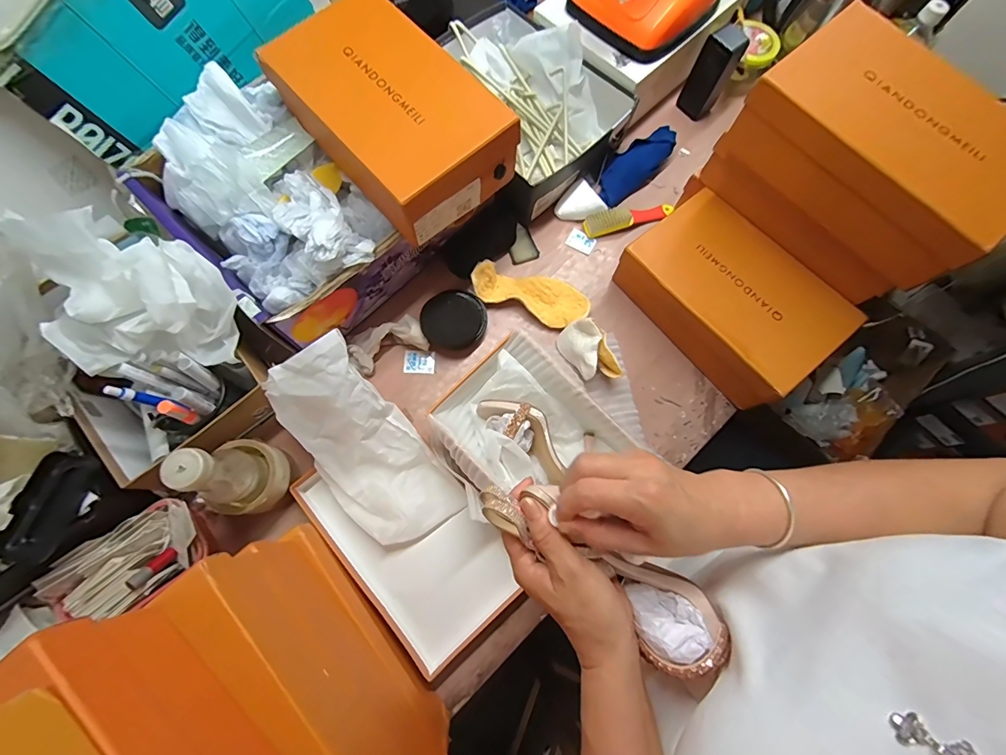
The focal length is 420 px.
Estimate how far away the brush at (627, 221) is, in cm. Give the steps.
Edges: (583, 231), (672, 205)
Actual size across the line of sight ≈ 15.7 cm
Size in pixels = sqrt((672 - 583)^2 + (231 - 205)^2) = 93 px
Distance from the camera = focal length * actual size / size in pixels = 420 * 15.7 / 93 = 70.9 cm
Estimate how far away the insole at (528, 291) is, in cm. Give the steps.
Edges: (472, 271), (588, 315)
Actual size across the line of sight ≈ 19.2 cm
Size in pixels = sqrt((588 - 472)^2 + (315 - 271)^2) = 124 px
Distance from the camera = focal length * actual size / size in pixels = 420 * 19.2 / 124 = 65.0 cm
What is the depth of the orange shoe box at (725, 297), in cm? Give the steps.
Edges: (664, 218), (814, 370)
Actual size across the line of sight ≈ 31.5 cm
Size in pixels = sqrt((814 - 664)^2 + (370 - 218)^2) = 214 px
Distance from the camera = focal length * actual size / size in pixels = 420 * 31.5 / 214 = 61.8 cm
